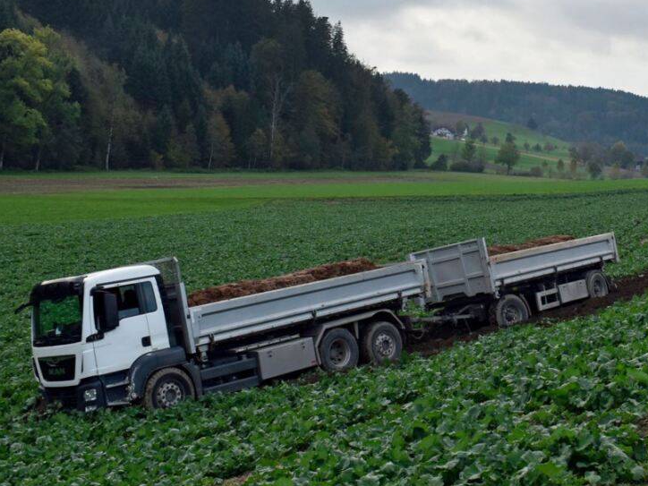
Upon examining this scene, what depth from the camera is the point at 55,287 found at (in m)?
15.3

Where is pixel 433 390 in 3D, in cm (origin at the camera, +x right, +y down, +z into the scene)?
(158, 213, 1292)

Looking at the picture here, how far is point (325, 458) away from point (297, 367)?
687cm

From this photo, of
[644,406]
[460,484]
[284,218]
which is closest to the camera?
[460,484]

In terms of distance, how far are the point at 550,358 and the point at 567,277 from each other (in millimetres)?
10379

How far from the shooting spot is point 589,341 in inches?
553

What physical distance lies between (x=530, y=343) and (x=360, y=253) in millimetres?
22538

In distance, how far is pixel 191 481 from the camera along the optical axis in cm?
1087

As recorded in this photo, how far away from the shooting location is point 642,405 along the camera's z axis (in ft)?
32.6

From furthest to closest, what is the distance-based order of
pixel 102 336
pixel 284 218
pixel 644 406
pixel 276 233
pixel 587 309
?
pixel 284 218
pixel 276 233
pixel 587 309
pixel 102 336
pixel 644 406

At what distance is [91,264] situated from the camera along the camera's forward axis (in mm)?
35442

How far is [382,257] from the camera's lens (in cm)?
3761

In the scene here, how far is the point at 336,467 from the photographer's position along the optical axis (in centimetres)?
958

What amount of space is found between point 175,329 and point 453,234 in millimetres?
29590

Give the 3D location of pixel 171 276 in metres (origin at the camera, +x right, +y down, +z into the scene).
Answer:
(-2.76, 0.60, 16.02)

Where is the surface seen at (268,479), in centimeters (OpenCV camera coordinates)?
(-62, 264, 993)

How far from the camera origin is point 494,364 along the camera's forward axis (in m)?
13.8

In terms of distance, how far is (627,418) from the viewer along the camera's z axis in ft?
31.2

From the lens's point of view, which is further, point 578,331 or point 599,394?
point 578,331

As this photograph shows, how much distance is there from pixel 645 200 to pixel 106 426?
196ft

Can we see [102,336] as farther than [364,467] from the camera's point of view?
Yes

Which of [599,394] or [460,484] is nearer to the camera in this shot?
[460,484]

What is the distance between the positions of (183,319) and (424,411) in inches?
222
